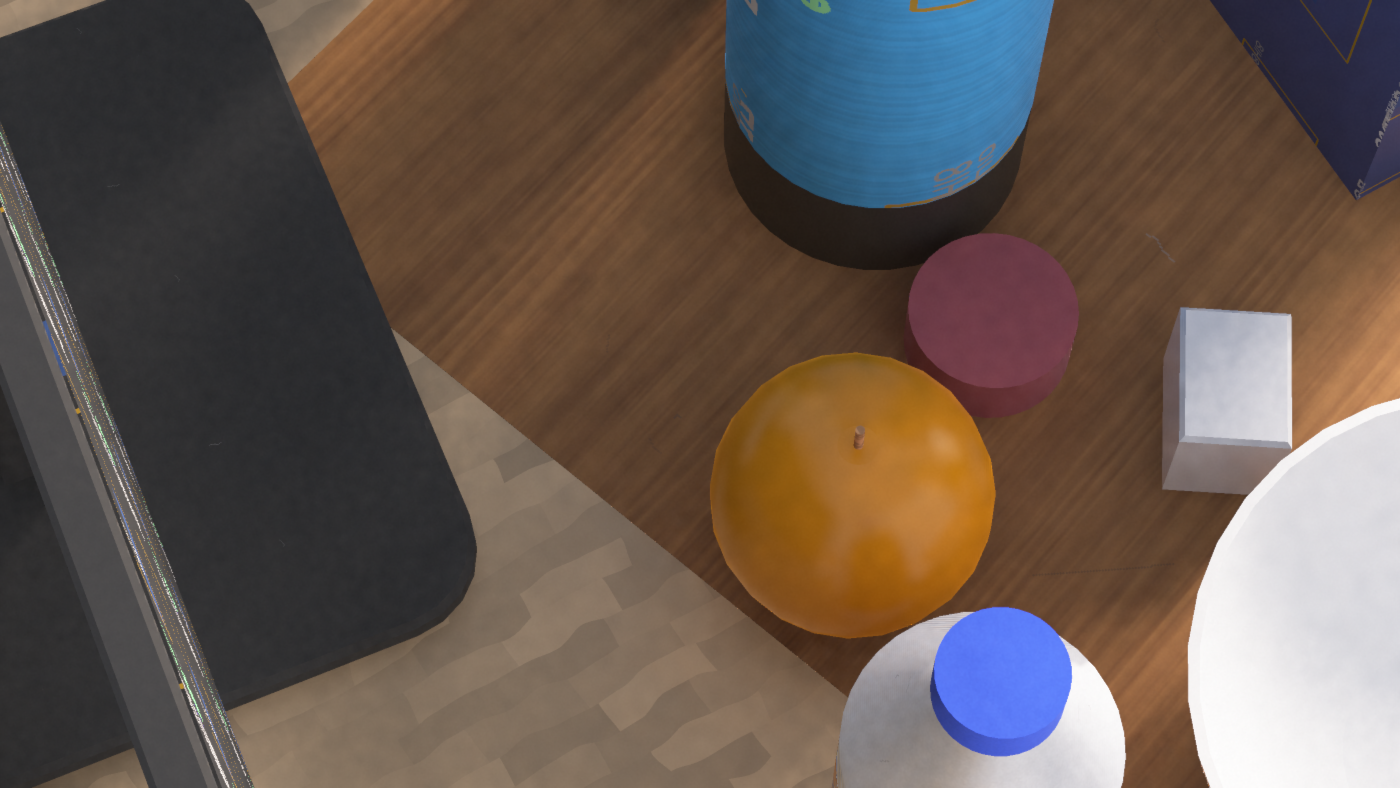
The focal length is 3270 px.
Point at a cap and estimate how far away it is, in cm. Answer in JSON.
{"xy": [992, 323], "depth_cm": 91.4}
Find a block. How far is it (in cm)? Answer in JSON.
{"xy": [1226, 400], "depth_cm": 88.8}
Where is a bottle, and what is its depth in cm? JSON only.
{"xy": [980, 710], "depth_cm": 70.5}
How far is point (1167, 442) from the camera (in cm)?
91.0
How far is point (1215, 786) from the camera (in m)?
0.818
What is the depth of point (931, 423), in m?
0.854
